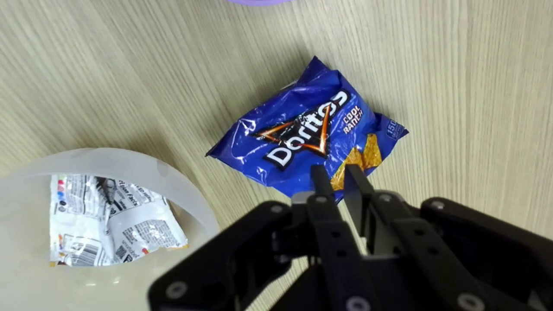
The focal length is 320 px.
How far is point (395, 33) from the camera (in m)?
0.269
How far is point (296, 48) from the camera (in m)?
0.266
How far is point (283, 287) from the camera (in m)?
0.447
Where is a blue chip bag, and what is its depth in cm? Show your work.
Location: (313, 126)
Edge pixels: (267, 186), (356, 91)
Size in the image = sqrt((356 - 267)**2 + (186 - 91)**2) = 130 px
Actual size ~ 10.3 cm
Depth = focal length * actual size / size in the image = 320 * 10.3 / 130 = 25.4 cm
